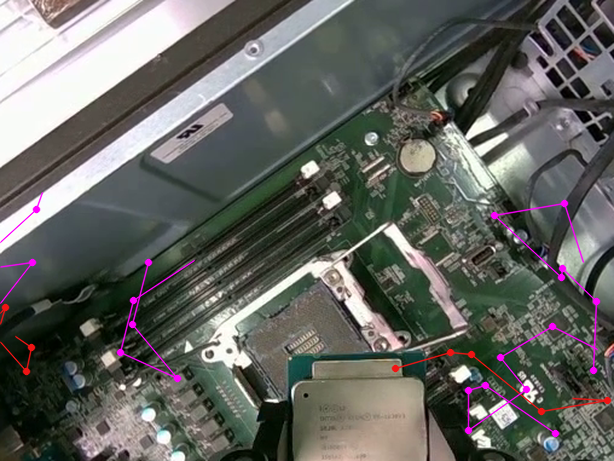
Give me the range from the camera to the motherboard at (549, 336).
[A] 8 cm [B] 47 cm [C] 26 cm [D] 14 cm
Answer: C
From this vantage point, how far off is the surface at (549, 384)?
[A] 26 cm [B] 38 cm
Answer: A
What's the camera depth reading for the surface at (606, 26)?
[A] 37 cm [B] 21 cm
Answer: B
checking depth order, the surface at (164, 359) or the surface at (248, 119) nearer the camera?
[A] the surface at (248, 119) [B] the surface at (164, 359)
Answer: A
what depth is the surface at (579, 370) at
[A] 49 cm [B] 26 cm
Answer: B
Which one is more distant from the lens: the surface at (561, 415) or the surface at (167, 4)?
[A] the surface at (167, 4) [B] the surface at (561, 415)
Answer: A
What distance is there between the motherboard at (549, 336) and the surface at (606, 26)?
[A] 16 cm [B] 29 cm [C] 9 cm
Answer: A
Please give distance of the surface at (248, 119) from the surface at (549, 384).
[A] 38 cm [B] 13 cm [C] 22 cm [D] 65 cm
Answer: C
